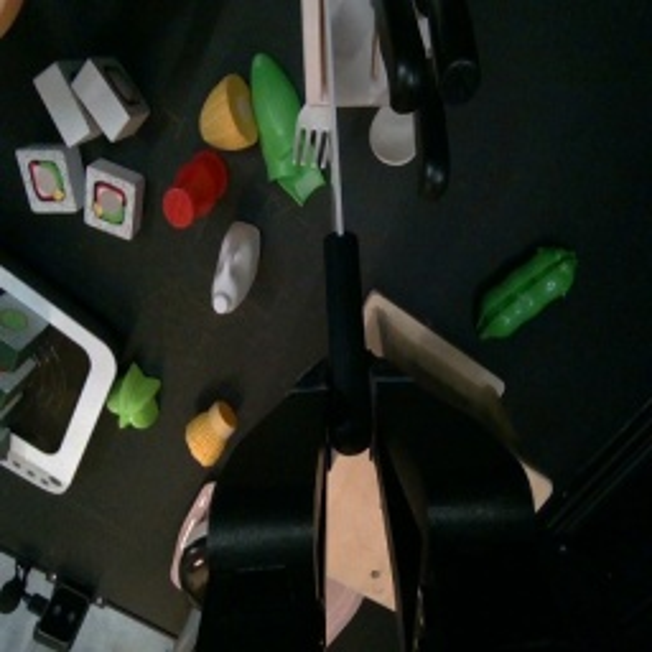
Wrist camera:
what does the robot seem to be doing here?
it seems to be handling a black-handled utensil among some toy food.
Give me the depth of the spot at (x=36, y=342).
33 cm
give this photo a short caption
gripper over scattered toy food
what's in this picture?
a black gripper reaches over a dark surface with toy food, sushi-like blocks, utensils and a white-rimmed tray or sink scattered around.
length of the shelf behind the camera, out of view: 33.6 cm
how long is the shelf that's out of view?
the shelf is 33.6 cm long.
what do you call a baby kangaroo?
a baby kangaroo is called a joey.
